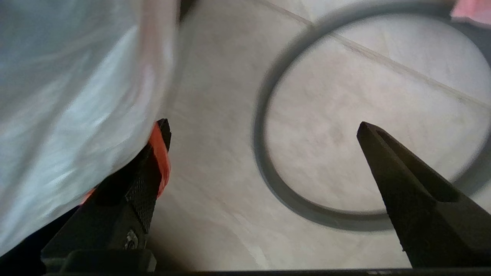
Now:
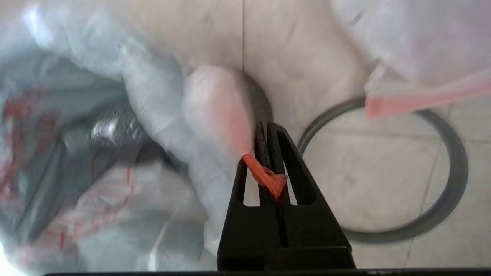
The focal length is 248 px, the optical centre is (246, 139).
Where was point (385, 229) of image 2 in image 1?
[353, 210]
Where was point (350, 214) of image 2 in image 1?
[314, 181]
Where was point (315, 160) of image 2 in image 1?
[299, 88]
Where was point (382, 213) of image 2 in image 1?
[358, 190]
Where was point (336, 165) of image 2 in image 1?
[327, 105]
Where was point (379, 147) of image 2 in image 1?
[403, 96]
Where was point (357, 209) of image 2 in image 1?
[328, 176]
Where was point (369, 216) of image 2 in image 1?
[339, 189]
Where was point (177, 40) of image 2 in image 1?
out of view
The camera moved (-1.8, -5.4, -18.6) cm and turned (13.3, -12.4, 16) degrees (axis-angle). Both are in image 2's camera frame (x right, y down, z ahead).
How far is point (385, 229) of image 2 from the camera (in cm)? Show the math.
Match in image 1: (353, 210)
Lens distortion: small
Corrected for the turn = (353, 210) rotated by (-13.3, 12.4, -16) degrees = (468, 243)
Disparity in x = 468 - 385 = 83 px
Pixels from centre = 468 - 246 = 222 px
Depth = (focal length * move right - pixels from centre * move ahead) / disparity = (248 * (-1.8) - 222 * (-18.6)) / 83 = (-446.4 - (-4129.2)) / 83 = 3682.8 / 83 = 44.4 cm
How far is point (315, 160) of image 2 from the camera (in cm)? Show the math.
Match in image 1: (299, 88)
Lens distortion: small
Corrected for the turn = (299, 88) rotated by (-13.3, 12.4, -16) degrees = (347, 124)
Disparity in y = 124 - 160 = -36 px
Pixels from centre = 124 - 139 = -15 px
Depth = (focal length * move down - pixels from centre * move ahead) / disparity = (248 * (-5.4) - (-15) * (-18.6)) / (-36) = (-1339.2 - 279) / (-36) = -1618.2 / (-36) = 45.0 cm
